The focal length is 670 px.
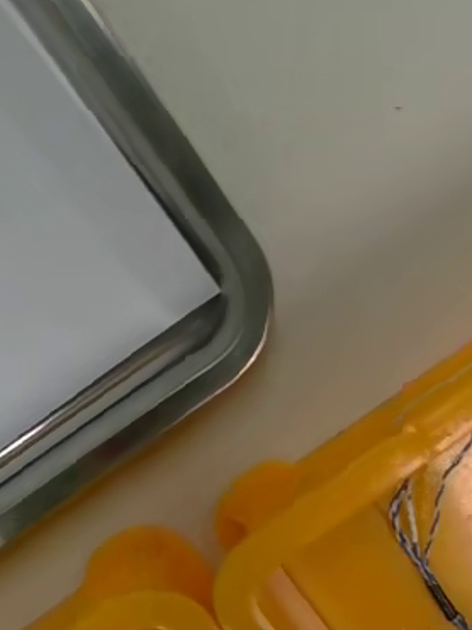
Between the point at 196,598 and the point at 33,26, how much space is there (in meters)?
0.21

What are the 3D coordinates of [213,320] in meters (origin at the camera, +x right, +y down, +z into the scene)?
(-0.009, 0.002, 0.266)

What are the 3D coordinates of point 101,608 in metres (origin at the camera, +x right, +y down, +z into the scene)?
(-0.045, 0.097, 0.220)

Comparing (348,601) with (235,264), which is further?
(348,601)

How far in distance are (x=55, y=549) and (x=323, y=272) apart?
0.535 ft

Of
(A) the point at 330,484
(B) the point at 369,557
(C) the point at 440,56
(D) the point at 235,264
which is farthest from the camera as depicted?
(B) the point at 369,557

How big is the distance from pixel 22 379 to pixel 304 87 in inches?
6.41

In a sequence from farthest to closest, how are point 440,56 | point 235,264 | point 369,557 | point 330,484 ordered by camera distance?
point 369,557
point 440,56
point 235,264
point 330,484

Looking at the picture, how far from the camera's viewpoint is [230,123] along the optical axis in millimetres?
268

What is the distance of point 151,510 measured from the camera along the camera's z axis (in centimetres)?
28.6

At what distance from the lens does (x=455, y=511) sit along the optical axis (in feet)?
0.98

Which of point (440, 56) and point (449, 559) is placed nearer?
point (440, 56)

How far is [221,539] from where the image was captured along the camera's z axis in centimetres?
28.9

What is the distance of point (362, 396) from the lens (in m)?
0.29

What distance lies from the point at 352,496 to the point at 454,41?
0.19m

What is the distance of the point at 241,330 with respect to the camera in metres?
0.25

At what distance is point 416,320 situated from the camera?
28.8 centimetres

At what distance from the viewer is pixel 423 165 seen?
10.98 inches

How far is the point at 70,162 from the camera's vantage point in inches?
10.26

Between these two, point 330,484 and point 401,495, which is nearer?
point 330,484

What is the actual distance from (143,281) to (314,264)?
0.07 metres

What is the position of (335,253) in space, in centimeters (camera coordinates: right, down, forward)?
(4.1, -2.5, 28.0)

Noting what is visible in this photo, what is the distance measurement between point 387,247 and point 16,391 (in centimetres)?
16.4
